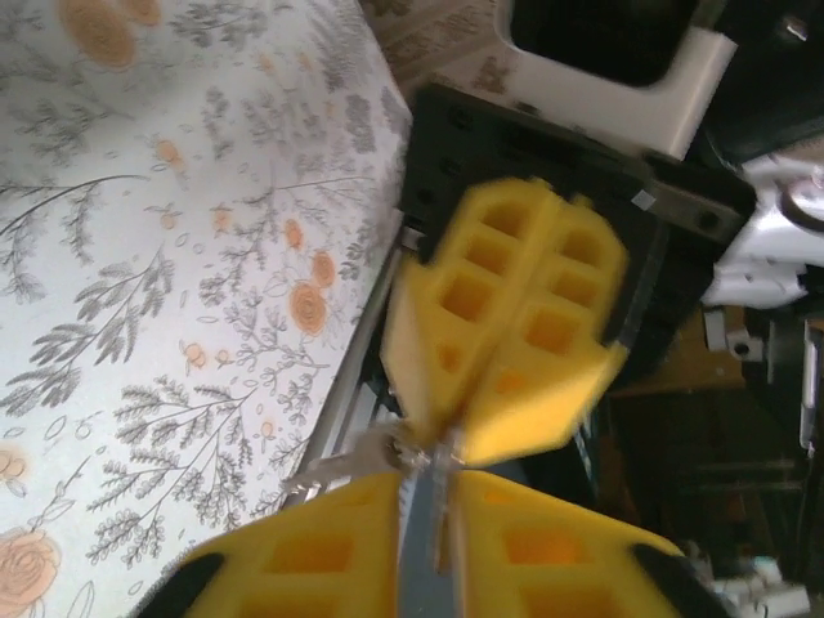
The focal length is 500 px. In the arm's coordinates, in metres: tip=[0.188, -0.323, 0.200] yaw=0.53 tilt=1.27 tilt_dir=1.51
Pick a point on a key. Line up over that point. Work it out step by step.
Key: at (402, 456)
Where the gripper would land: left of the image
Gap right in the image ~ 0.005 m
Gap up in the image ~ 0.009 m
Image right, in the arm's axes = (cos(yaw), sin(yaw)) = (cos(0.53), sin(0.53)) = (0.863, 0.506)
Image up, in the arm's axes = (-sin(yaw), cos(yaw)) = (-0.506, 0.863)
Move = gap right * image right + gap up * image up = 0.005 * (0.863, 0.506) + 0.009 * (-0.506, 0.863) = (0.000, 0.010) m
Goal = tip + move = (0.188, -0.323) + (0.000, 0.010) = (0.188, -0.313) m
Length of the move = sqrt(0.000**2 + 0.010**2) = 0.010 m
Already lined up (within 0.02 m)? 0.010 < 0.02, so yes
